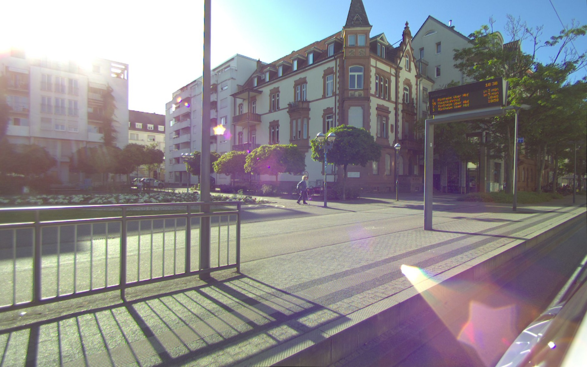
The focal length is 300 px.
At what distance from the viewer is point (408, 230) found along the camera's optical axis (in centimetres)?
759

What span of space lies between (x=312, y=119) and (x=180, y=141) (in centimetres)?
3697

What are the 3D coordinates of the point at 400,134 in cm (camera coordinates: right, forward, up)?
(1231, 3359, 484)

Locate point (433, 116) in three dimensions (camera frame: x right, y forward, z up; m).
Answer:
(3.70, 7.78, 1.55)

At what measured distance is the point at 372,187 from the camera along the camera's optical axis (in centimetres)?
3031

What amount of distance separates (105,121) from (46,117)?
6749mm

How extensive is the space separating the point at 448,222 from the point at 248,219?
6.67 m

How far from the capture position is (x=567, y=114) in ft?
80.0

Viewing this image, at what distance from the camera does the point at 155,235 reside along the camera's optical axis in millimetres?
7953

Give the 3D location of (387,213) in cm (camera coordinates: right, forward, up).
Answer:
(398, 1230, -132)

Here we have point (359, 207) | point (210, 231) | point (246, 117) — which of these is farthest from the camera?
point (246, 117)

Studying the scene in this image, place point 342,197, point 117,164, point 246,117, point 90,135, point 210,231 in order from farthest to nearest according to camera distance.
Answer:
point 90,135
point 246,117
point 117,164
point 342,197
point 210,231

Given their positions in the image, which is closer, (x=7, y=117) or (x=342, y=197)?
(x=342, y=197)

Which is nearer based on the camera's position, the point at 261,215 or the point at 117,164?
the point at 261,215

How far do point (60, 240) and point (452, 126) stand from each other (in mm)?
32907

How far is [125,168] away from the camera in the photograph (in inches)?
1190

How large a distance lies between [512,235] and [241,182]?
118ft

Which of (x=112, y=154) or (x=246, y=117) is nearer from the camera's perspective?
(x=112, y=154)

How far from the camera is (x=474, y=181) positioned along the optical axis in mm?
36776

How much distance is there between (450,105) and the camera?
7.49 metres

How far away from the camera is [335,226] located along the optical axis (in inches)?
342

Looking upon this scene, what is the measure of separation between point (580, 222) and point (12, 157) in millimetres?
34733

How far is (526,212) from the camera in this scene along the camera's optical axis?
12.1 m
